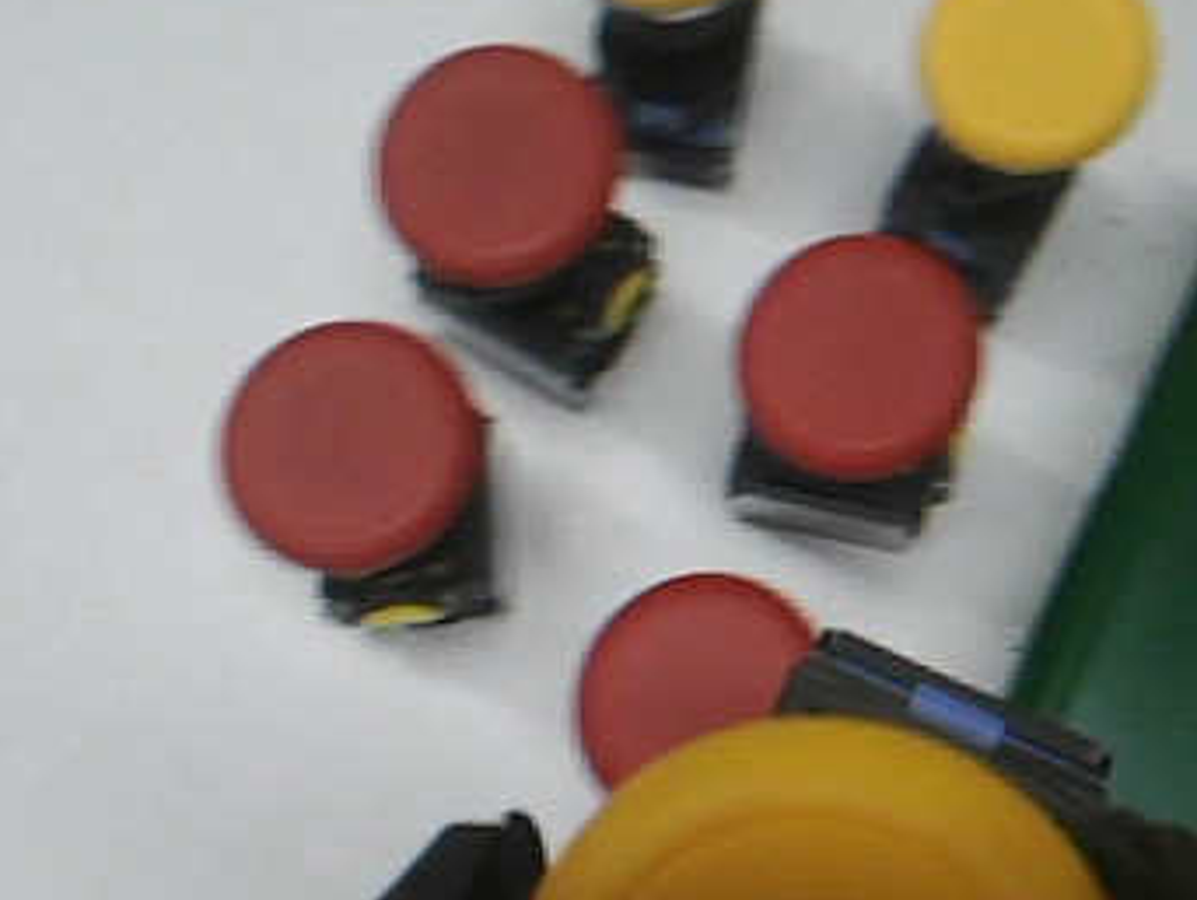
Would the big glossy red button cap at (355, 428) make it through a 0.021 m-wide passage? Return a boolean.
false

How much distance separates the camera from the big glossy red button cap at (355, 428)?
0.255 m

